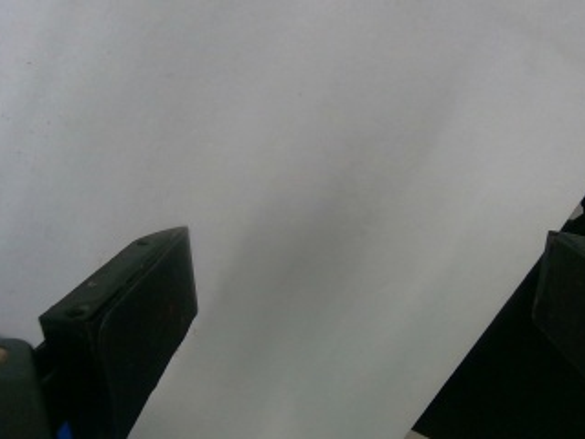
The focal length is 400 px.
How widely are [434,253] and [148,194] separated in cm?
14.1

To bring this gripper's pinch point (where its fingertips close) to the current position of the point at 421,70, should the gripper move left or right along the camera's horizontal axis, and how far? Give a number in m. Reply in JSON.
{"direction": "right", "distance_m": 0.040}

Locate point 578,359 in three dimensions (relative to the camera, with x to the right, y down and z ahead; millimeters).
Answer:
(59, 29, 77)

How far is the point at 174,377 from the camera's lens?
207 millimetres

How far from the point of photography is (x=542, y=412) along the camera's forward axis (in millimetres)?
346

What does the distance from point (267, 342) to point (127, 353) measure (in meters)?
0.145

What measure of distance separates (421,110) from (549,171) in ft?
0.254

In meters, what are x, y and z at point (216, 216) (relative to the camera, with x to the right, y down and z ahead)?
(-0.035, -0.001, 0.187)

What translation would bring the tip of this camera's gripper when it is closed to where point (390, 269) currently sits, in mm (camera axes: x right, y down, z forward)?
(32, 18, 89)

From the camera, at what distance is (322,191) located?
18.7 cm

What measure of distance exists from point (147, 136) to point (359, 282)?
0.121 metres

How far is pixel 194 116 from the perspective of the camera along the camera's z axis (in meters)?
0.174

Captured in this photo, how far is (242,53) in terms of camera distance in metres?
0.169

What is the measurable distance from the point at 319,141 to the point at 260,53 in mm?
45

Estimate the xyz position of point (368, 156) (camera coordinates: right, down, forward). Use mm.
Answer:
(36, -30, 184)

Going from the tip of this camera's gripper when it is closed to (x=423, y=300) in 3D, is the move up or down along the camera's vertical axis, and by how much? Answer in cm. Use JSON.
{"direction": "down", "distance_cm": 3.6}

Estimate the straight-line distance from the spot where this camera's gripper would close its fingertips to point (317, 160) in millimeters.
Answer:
79

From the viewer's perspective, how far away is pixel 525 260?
0.205 meters

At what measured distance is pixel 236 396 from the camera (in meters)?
0.213

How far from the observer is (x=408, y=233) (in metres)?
0.196

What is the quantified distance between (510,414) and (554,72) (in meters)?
0.311

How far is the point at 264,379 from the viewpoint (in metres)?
0.212
